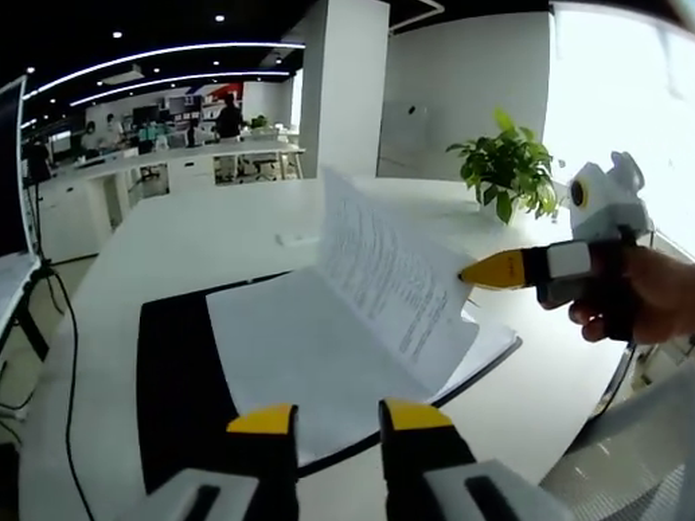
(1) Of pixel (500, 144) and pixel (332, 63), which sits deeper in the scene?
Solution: pixel (332, 63)
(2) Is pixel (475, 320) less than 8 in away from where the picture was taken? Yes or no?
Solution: no
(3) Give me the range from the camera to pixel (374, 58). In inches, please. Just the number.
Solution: 99.5
